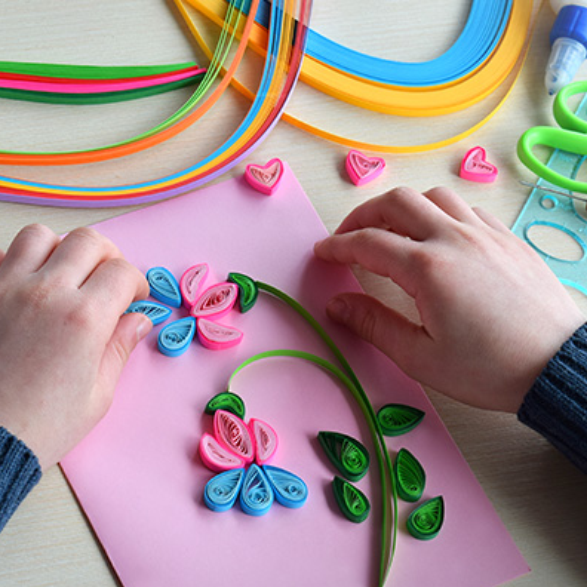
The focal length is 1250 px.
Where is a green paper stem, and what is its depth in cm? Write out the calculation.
Pixel: (368, 417)
Opposite edges: (267, 283), (389, 574)
Apparent size = √((389 - 267)² + (574 - 283)²) = 316 px
Actual size ≈ 12.4 cm
Distance from the camera = focal length · actual size / apparent size = 1250 · 12.4 / 316 = 49.1 cm
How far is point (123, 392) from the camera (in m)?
0.504
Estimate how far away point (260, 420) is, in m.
0.502
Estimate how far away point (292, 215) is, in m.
0.552
